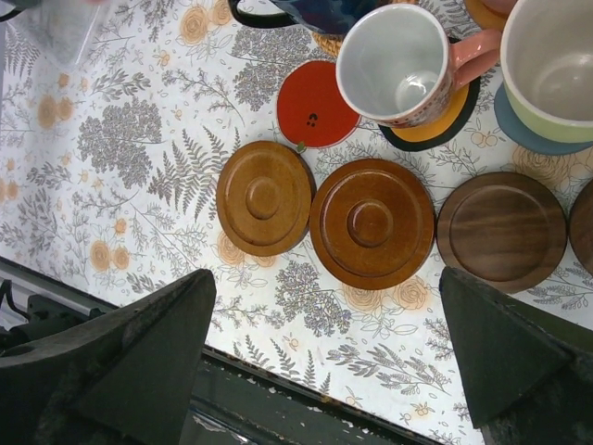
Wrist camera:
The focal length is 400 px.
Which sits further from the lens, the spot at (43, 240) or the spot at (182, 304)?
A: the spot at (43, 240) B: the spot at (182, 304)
A
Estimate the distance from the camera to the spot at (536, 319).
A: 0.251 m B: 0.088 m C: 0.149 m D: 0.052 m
B
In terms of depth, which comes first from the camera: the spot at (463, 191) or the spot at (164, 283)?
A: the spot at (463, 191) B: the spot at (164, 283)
A
